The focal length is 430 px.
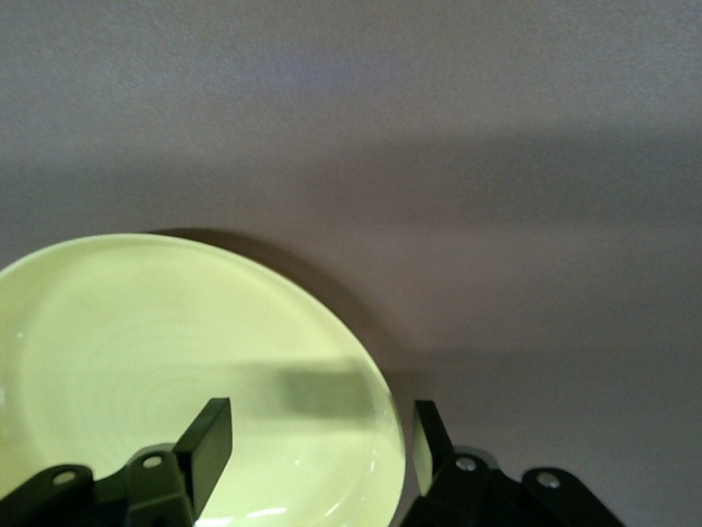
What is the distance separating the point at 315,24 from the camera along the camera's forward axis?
5.16 inches

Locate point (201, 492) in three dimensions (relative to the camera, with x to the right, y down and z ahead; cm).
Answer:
(-4.5, 6.7, 12.5)

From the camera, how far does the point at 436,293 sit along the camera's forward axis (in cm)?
15.9

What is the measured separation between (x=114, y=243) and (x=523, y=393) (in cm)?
16.6

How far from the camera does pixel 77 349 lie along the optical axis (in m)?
0.171

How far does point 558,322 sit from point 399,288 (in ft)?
0.203

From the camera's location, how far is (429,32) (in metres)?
0.130

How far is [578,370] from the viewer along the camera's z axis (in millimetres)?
166

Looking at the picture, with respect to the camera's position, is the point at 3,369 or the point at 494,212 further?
the point at 3,369

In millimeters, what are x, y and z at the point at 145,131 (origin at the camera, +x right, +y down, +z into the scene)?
(-72, -46, 145)

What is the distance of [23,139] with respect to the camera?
0.148m

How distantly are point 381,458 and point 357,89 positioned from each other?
5.66 inches

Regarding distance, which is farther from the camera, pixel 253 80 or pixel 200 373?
pixel 200 373

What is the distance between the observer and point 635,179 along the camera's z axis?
0.141 m

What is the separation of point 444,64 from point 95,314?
6.20 inches

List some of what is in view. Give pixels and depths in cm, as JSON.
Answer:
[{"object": "yellow plate", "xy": [165, 351], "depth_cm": 17.0}]

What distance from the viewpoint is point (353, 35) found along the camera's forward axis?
132 mm

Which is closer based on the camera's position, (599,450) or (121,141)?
(121,141)
